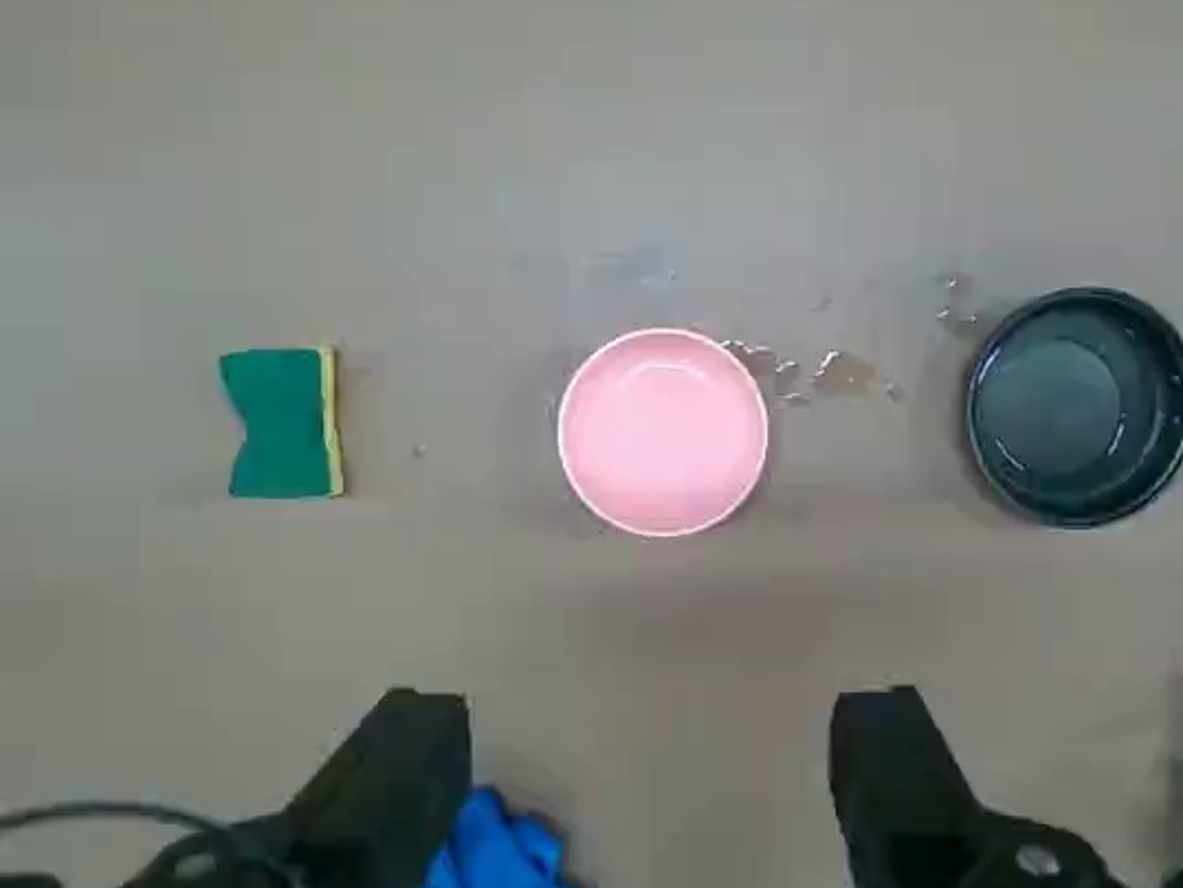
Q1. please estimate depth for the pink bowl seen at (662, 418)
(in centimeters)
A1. 58.6 cm

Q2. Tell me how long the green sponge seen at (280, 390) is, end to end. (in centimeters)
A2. 10.3 cm

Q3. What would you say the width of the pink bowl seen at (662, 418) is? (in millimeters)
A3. 137 mm

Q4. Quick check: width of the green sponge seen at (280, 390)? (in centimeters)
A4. 6.4 cm

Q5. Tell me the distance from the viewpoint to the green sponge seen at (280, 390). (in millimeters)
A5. 586 mm

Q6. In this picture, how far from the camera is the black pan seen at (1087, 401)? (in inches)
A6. 23.7 in

